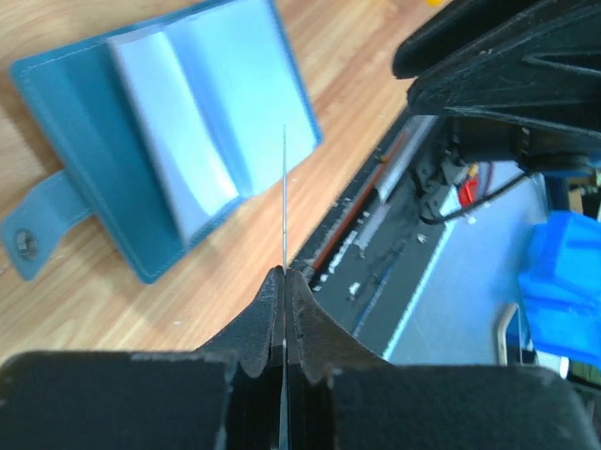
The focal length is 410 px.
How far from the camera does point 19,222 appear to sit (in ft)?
0.407

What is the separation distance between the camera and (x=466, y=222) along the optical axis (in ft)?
1.623

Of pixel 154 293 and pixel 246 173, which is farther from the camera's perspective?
pixel 246 173

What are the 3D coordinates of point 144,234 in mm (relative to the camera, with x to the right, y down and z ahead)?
(-72, 5, 184)

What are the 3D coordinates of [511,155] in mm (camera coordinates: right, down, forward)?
(203, -67, 396)

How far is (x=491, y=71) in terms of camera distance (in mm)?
128

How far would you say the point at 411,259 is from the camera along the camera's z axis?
0.394 m

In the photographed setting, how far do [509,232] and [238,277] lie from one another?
0.516m

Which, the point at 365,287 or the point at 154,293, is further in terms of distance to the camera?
the point at 365,287

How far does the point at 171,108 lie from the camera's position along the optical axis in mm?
187

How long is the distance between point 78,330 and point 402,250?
0.280 m

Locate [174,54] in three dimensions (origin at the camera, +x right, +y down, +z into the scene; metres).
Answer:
(-0.060, -0.080, 0.190)

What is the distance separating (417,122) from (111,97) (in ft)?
0.965

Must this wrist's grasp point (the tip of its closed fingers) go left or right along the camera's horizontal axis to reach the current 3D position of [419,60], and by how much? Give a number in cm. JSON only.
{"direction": "right", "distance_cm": 4.9}

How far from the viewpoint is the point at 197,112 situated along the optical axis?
200 millimetres

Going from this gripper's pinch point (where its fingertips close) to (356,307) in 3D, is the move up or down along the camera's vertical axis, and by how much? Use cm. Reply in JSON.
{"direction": "down", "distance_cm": 4.9}

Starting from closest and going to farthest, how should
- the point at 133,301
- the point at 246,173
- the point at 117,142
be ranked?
1. the point at 117,142
2. the point at 133,301
3. the point at 246,173

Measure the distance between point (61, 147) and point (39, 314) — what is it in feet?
0.232

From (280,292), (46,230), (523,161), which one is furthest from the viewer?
(523,161)

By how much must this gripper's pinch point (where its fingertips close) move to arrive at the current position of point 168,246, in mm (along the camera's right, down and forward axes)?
(-58, -9, 44)

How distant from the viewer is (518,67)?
5.01 inches

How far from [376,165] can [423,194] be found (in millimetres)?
64

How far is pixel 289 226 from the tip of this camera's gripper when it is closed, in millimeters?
125

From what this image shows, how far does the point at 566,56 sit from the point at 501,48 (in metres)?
0.023

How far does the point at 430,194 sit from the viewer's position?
1.324ft

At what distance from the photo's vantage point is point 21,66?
14.3cm

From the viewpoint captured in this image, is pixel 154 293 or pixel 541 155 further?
pixel 541 155
